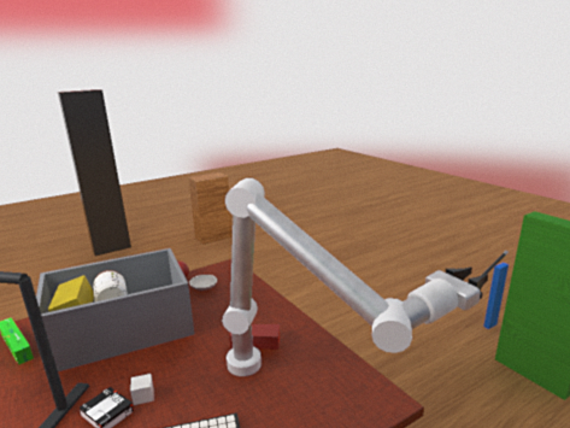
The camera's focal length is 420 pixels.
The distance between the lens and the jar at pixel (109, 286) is 117 cm.
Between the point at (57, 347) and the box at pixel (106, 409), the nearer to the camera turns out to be the box at pixel (106, 409).
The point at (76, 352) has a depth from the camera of 108 cm.
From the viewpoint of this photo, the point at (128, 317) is 111 cm away.
